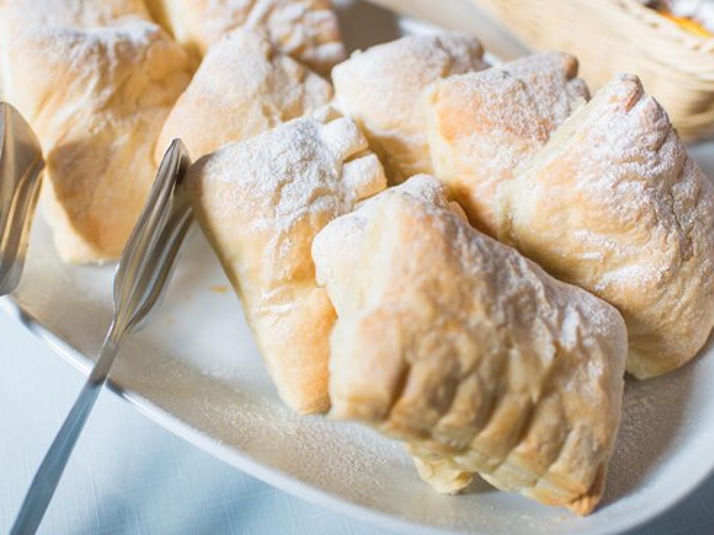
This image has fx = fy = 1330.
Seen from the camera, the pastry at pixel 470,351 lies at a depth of 33 centimeters.
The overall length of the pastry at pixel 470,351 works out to 10 centimeters.
